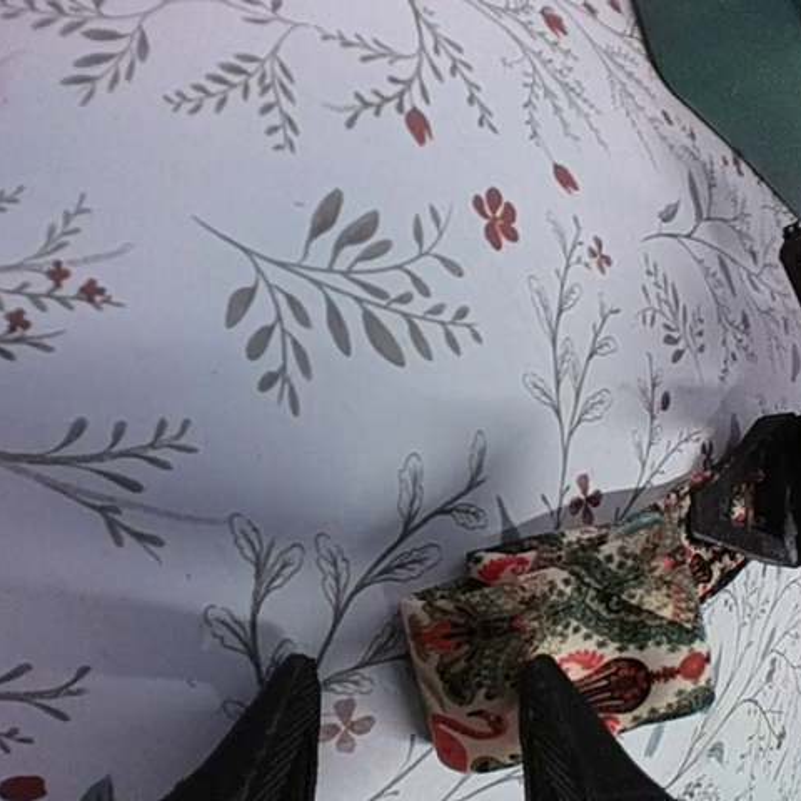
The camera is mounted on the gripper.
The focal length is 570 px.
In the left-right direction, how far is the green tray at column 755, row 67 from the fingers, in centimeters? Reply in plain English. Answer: The left/right gap between the gripper fingers and the green tray at column 755, row 67 measures 15.1 cm right.
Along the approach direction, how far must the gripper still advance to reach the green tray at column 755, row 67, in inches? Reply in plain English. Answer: The approach depth from the fingertips to the green tray at column 755, row 67 is about 7.1 in.
